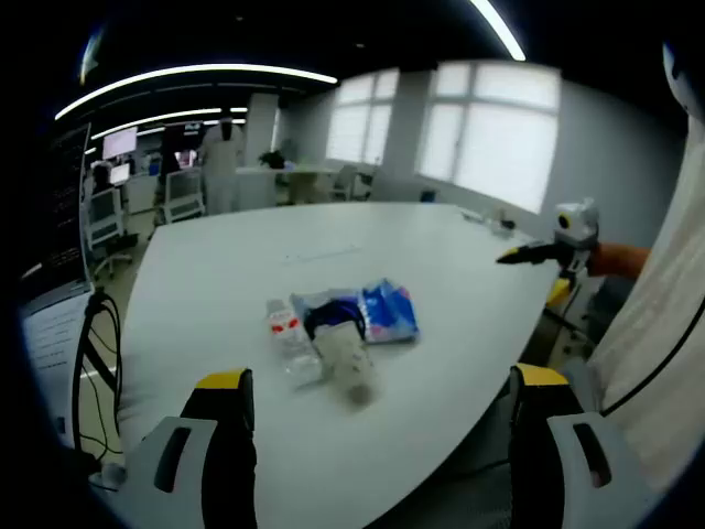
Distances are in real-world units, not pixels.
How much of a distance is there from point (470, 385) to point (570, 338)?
2.260 m

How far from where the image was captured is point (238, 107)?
389.0 cm

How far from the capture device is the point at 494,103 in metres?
1.921

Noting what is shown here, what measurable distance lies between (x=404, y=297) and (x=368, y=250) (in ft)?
1.065

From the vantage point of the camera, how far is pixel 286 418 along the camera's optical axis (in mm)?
246

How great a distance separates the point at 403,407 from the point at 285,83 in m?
5.726

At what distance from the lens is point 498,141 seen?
206.0 centimetres

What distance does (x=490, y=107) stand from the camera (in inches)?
77.68

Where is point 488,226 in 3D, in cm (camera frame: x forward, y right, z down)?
(152.4, 79.7, -32.4)

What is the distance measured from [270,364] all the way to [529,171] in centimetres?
266.3

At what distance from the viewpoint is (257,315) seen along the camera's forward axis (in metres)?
0.405

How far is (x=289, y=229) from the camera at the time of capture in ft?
2.720

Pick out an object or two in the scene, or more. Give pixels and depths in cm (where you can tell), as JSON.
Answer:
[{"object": "black coiled cable", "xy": [332, 317]}, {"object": "red label", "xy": [290, 331], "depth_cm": 32.1}, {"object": "blue packet", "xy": [388, 312], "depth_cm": 42.4}, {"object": "white table", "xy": [219, 276], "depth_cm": 48.9}]

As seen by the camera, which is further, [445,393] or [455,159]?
[455,159]

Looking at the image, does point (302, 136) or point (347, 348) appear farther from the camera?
point (302, 136)

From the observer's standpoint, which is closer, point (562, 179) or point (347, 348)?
point (347, 348)

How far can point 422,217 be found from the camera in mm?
1330

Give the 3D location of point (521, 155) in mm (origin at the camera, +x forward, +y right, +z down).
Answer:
(1925, 1537, -1233)
